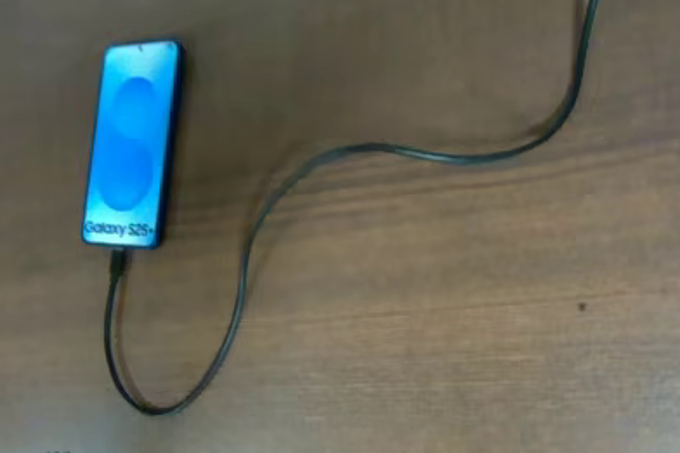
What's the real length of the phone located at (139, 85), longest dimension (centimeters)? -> Roughly 15.8 centimeters.
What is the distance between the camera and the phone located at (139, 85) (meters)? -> Looks like 0.431 meters.
